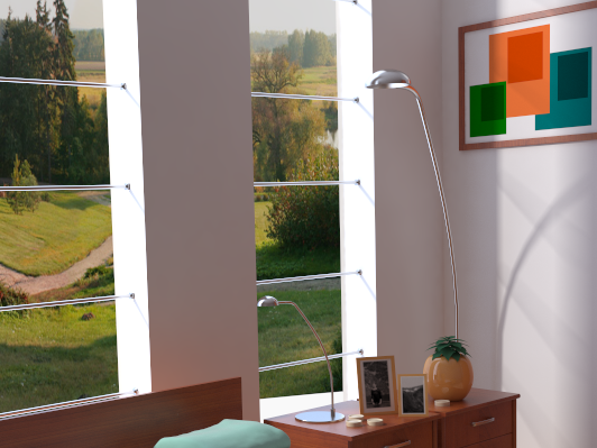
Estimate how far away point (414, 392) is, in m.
3.224
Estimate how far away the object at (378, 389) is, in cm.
328.8
